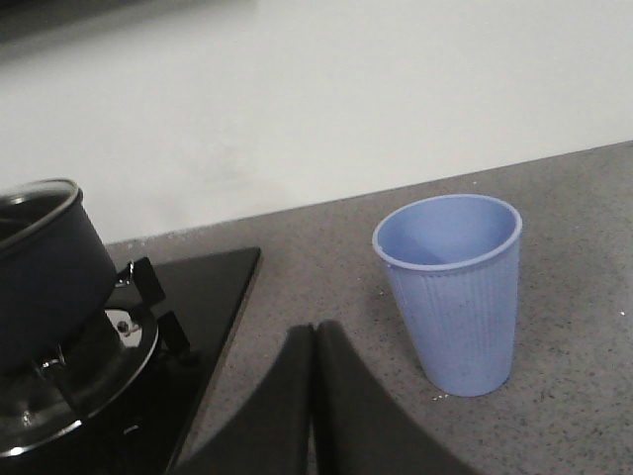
[request] With the gripper opened to 0.04 meters, will the pale blue ribbed cup at column 447, row 249 fit between the fingers?
[reply] nope
[request] Let me know the length of the pale blue ribbed cup at column 447, row 249. Round it. Use a full sentence.
[reply] The estimate for the length of the pale blue ribbed cup at column 447, row 249 is 0.12 meters.
[request] what depth is the pot at column 57, row 272 at
Round it. Use a full sentence.
[reply] The pot at column 57, row 272 sits 0.35 meters from the camera.
[request] distance camera the pale blue ribbed cup at column 447, row 249
Round it. Use a full sentence.
[reply] From the look of it, the pale blue ribbed cup at column 447, row 249 is 0.32 meters from the camera.
[request] What's the spatial distance between the pale blue ribbed cup at column 447, row 249 and the pot at column 57, row 272? Round it. Use a full sentence.
[reply] Going straight from the pale blue ribbed cup at column 447, row 249 to the pot at column 57, row 272 covers 0.27 meters.
